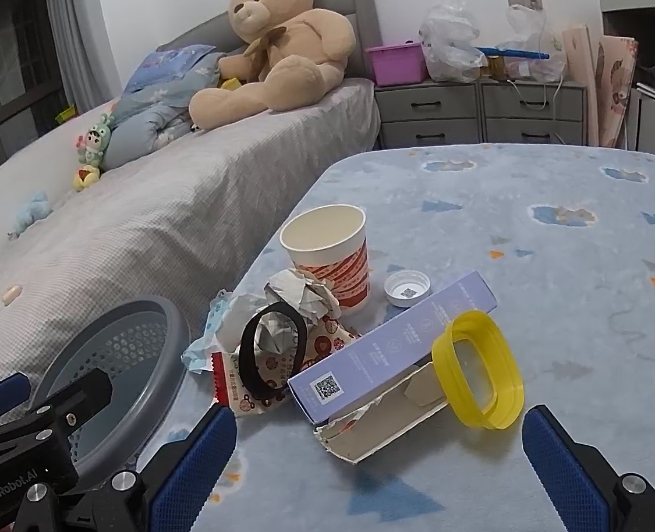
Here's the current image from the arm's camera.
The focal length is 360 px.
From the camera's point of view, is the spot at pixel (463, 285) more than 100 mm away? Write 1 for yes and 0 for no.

1

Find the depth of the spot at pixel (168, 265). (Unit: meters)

0.581 m.

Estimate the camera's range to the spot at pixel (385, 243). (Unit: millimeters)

392 mm.

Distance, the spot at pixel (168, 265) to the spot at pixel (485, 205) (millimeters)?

506 mm.

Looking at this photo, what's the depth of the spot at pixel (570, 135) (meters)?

1.207 m.

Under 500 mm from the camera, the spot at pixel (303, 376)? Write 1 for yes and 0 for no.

1

